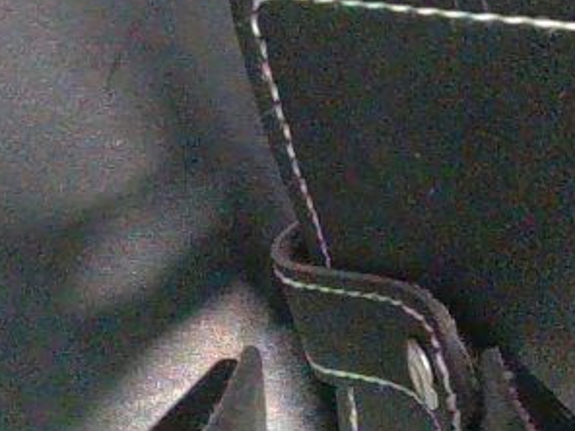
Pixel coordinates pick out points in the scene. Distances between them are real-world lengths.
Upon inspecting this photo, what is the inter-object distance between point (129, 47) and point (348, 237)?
0.160ft

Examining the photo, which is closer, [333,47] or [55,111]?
[333,47]

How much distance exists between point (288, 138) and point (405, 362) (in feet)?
0.105

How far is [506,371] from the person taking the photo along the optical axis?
0.083 m

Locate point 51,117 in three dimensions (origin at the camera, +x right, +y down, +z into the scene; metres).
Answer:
(-0.034, -0.015, 0.114)

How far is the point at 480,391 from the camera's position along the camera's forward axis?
0.090 metres

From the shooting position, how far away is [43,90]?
113 millimetres

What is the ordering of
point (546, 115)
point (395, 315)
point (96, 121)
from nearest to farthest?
point (546, 115) < point (395, 315) < point (96, 121)

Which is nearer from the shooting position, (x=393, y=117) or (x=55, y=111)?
(x=393, y=117)

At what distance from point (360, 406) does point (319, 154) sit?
0.029 m

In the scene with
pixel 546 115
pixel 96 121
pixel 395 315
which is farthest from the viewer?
pixel 96 121

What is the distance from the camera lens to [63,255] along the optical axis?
0.117 meters

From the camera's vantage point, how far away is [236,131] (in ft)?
0.422

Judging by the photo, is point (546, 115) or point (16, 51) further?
point (16, 51)

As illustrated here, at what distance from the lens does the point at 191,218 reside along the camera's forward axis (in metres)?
0.126

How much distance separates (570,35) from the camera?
0.230ft

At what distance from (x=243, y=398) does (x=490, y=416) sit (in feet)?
0.090

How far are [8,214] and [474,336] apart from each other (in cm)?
6.7

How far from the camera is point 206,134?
4.96 inches

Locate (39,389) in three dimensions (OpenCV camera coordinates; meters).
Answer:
(-0.035, 0.025, 0.116)

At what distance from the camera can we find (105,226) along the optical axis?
11.9 centimetres

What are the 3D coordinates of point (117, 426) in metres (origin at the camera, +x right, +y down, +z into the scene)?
(-0.025, 0.032, 0.123)

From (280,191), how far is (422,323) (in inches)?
1.89
